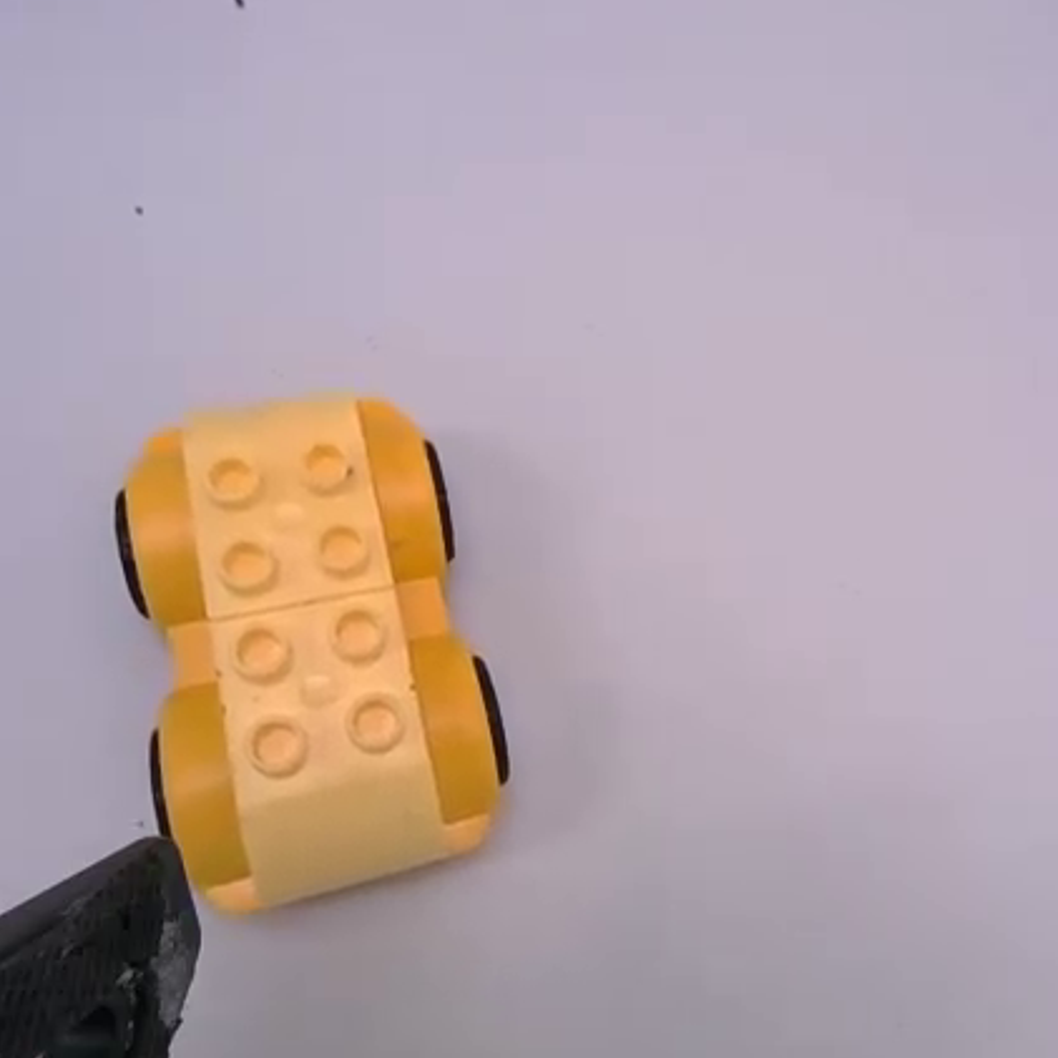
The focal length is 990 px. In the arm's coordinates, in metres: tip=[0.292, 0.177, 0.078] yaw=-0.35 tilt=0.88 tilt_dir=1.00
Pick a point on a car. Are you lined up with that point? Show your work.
Car: at (315, 644)
Going straight down, the gripper lands at: (533, 917)
Error right in the picture ≈ -0.044 m
Error up in the picture ≈ 0.042 m
Picture right, in the arm's axes = (cos(yaw), sin(yaw)) = (cos(-0.35), sin(-0.35)) = (0.939, -0.343)
Picture up, in the arm's axes = (-sin(yaw), cos(yaw)) = (0.343, 0.939)
Move = error right * picture right + error up * picture up = -0.044 * (0.939, -0.343) + 0.042 * (0.343, 0.939) = (-0.027, 0.055) m
New position = tip + move = (0.292, 0.177) + (-0.027, 0.055) = (0.265, 0.232) m
Distance to move = sqrt((-0.027)^2 + 0.055^2) = 0.061 m
Lined up (within 0.02 m)? 0.061 >= 0.02, so no
